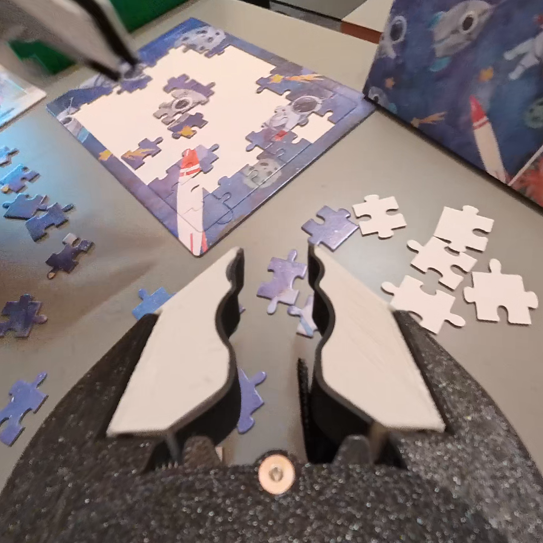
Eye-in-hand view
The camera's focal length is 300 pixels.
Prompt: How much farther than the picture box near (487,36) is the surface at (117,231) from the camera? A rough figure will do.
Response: 62 mm.

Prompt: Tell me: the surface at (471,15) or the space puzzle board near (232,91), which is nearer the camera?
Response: The surface at (471,15).

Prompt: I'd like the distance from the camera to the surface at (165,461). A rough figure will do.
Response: 62 mm.

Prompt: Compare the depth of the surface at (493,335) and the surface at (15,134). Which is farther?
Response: The surface at (15,134).

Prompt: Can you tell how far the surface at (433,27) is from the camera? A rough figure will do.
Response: 217 mm.

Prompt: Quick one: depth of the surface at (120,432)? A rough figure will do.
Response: 62 mm.

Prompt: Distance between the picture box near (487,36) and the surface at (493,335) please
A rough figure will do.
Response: 188 mm.

